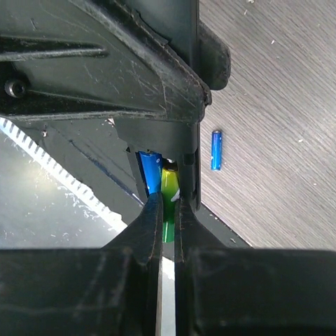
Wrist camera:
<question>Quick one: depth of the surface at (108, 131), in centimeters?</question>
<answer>32.5 cm</answer>
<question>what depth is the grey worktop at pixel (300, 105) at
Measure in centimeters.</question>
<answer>24.6 cm</answer>
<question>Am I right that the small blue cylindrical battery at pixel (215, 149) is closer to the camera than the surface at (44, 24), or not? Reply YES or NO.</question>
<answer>NO</answer>
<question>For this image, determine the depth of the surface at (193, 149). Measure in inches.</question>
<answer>4.6 in</answer>
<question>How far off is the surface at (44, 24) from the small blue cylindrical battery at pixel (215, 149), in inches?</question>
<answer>8.6 in</answer>
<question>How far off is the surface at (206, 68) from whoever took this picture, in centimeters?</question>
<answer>9.7 cm</answer>
